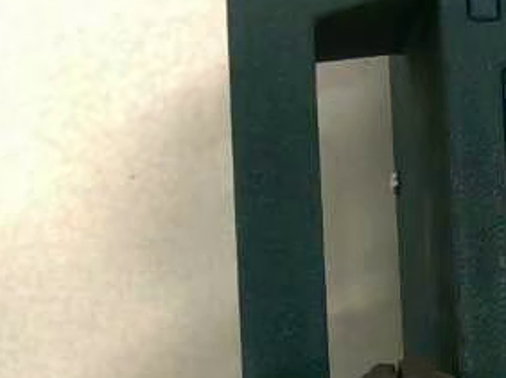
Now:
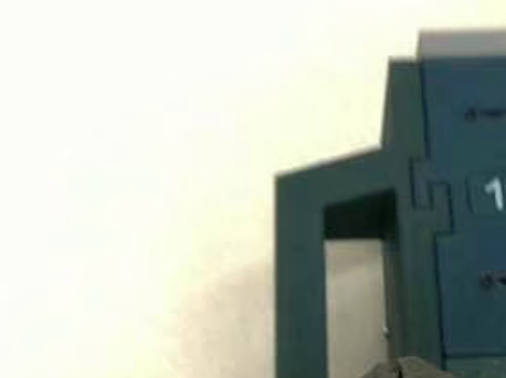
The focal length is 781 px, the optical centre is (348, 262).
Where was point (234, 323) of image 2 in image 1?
[177, 165]
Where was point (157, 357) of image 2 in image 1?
[69, 215]
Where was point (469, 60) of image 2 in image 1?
out of view
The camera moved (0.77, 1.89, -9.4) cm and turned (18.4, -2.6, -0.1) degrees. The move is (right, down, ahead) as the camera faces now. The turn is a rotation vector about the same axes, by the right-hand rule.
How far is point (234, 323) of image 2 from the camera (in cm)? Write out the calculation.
Same point in image 1: (177, 165)
Lens distortion: small
Without the rotation = (177, 165) rotated by (-18.4, 2.6, 0.1) degrees = (212, 418)
Parallax in y = 418 - 323 = 95 px
Pixels from centre = 418 - 262 = 156 px
Depth = (focal length · move down - pixels from centre · move ahead) / parallax = (781 · 1.89 - 156 · (-9.4)) / 95 = (1476.09 - (-1466.4)) / 95 = 2942.49 / 95 = 31.0 cm
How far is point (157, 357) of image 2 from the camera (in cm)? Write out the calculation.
Same point in image 1: (69, 215)
Lens distortion: small
Without the rotation = (69, 215) rotated by (-18.4, 2.6, 0.1) degrees = (100, 469)
Parallax in y = 469 - 357 = 112 px
Pixels from centre = 469 - 262 = 207 px
Depth = (focal length · move down - pixels from centre · move ahead) / parallax = (781 · 1.89 - 207 · (-9.4)) / 112 = (1476.09 - (-1945.8)) / 112 = 3421.89 / 112 = 30.6 cm
